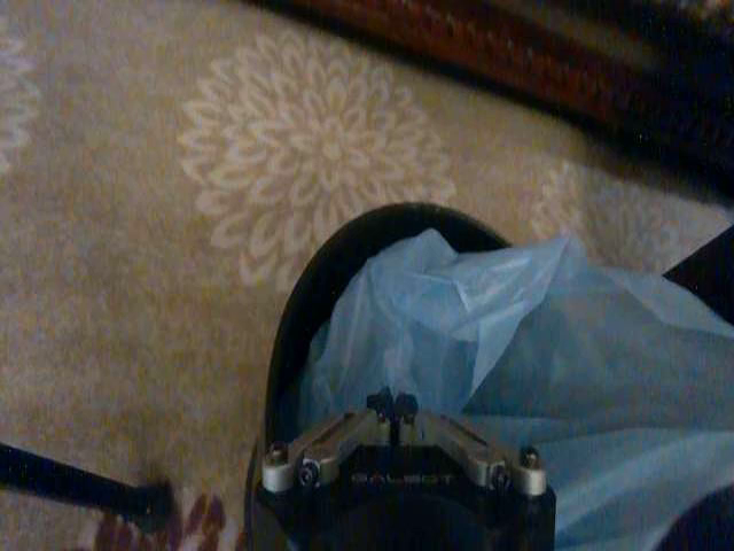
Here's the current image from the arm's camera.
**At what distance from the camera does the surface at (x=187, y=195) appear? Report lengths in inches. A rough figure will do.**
Close to 20 inches.

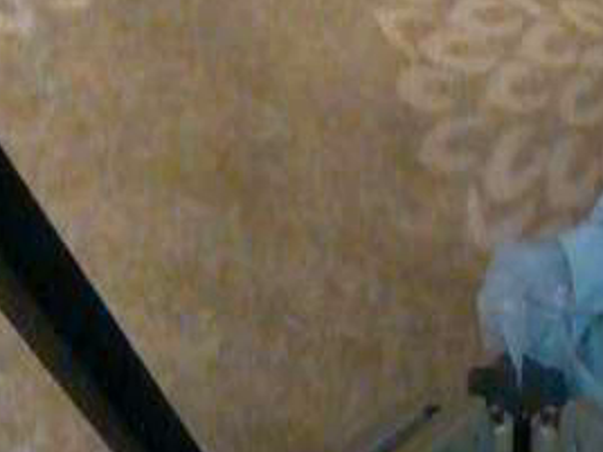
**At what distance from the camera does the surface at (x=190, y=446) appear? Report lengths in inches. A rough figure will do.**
Close to 11 inches.

